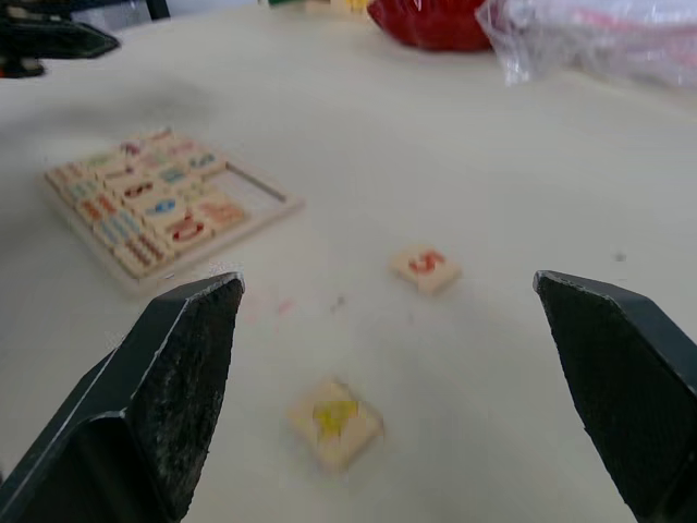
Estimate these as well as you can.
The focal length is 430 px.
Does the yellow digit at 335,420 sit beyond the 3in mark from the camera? Yes.
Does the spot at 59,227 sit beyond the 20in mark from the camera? No.
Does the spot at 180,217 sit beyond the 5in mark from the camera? Yes.
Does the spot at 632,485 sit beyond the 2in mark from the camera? Yes.
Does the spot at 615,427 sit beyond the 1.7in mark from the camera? Yes.
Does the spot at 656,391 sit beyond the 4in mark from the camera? No.
